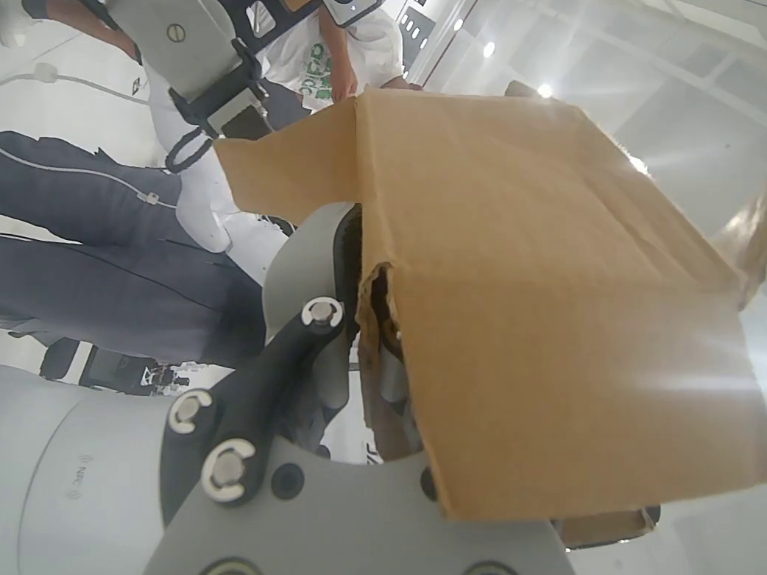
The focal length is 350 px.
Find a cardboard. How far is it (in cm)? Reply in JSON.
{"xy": [578, 367], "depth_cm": 6.2}
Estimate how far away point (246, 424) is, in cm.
6.4
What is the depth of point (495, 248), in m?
0.075
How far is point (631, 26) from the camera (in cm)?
452.7
